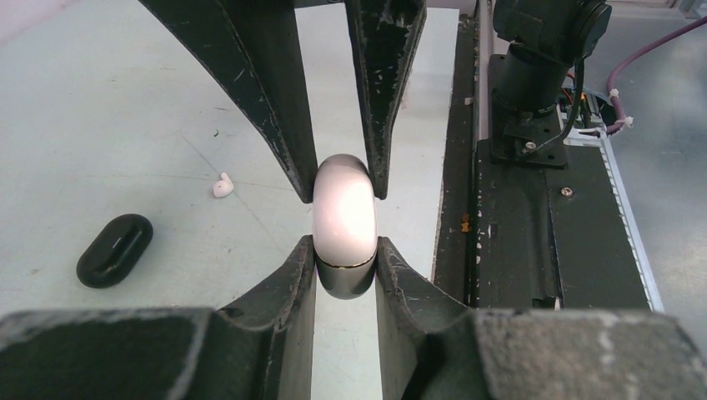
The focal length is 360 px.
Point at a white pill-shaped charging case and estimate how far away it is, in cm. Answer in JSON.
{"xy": [344, 227], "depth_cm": 11.5}
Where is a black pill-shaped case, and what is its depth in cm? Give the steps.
Pixel: (109, 258)
Endpoints: (96, 236), (133, 266)
Size in pixels = √((133 - 96)² + (266 - 236)²) = 48 px
Real size ≈ 3.9 cm
Depth = focal length × real size / size in pixels = 360 × 3.9 / 48 = 29.2 cm
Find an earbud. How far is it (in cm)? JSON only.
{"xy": [224, 185], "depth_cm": 33.7}
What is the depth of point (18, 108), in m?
0.447
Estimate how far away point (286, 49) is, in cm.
11.8
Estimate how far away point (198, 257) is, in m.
0.298
